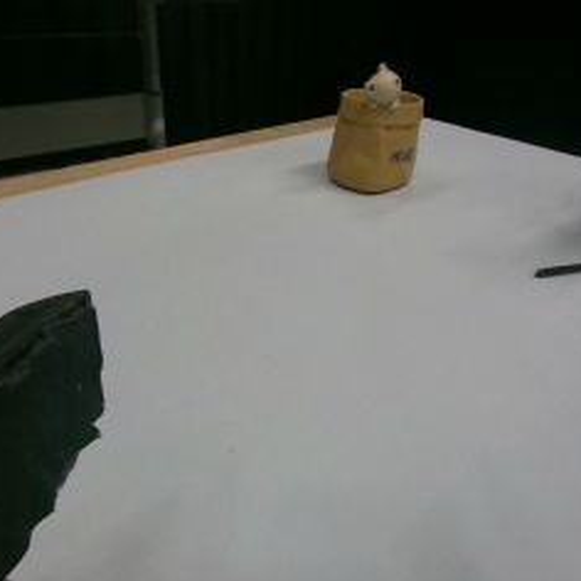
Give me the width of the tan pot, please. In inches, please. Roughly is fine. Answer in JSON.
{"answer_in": 3}
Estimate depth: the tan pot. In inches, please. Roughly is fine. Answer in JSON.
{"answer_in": 18}
